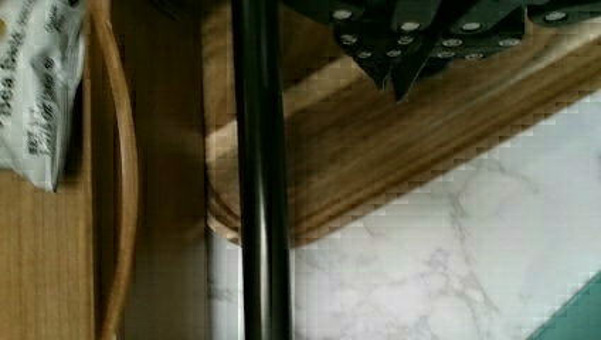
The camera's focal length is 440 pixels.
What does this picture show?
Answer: It shows a wooden board on a marble-patterned surface, with a black pole in front, dark gripper parts at the top and part of a packet on the left.
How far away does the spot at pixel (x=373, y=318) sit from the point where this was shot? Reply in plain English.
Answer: Approximately 26.3 cm.
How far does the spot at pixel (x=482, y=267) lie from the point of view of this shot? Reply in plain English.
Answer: 25.5 cm from the camera.
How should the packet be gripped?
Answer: Gently, by its edge, without crushing it.
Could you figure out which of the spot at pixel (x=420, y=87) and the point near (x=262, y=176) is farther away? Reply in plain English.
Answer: I think the spot at pixel (x=420, y=87).
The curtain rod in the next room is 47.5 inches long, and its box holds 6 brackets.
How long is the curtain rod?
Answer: The curtain rod is 47.5 inches long.
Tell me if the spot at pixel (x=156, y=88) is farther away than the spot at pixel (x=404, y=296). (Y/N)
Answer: N
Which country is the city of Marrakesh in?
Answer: Marrakesh is in Morocco.
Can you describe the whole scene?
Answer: A brown wooden board with a rounded corner lies on a white surface with grey marble veining, and a shiny black pole runs down in front of it. On the left are more brown wood-look surfaces and a grey-white packet with dark printing. Dark gripper parts with metal screws show at the top, and there is a green patch in the bottom right corner.
